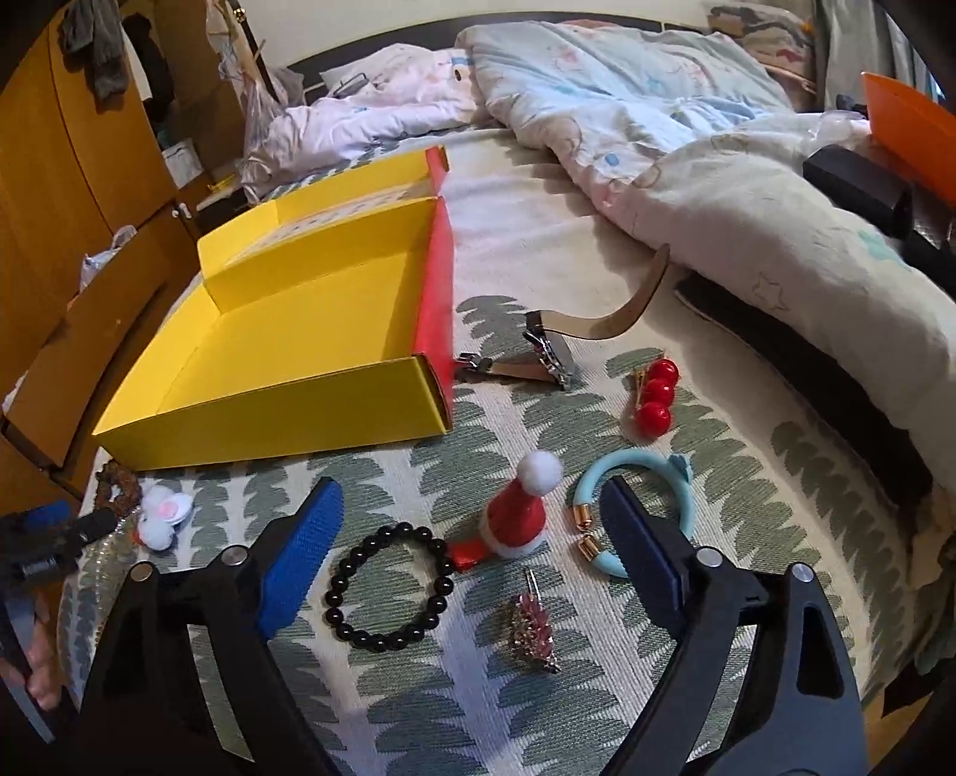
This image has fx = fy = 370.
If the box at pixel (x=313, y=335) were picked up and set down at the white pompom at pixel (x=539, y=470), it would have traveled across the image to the right.
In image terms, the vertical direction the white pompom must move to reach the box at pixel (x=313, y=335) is up.
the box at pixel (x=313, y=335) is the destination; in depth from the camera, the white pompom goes farther
